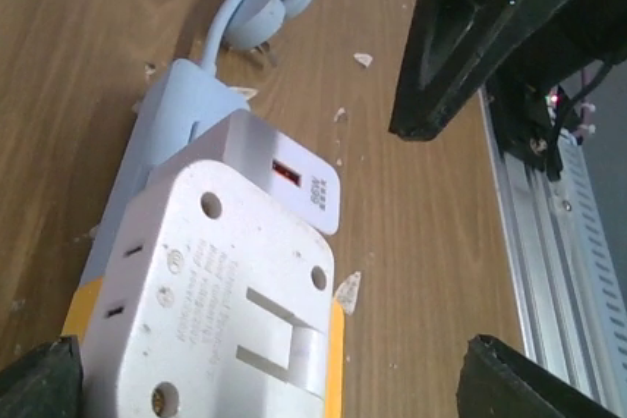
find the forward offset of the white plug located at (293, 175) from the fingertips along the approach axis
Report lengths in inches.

3.9

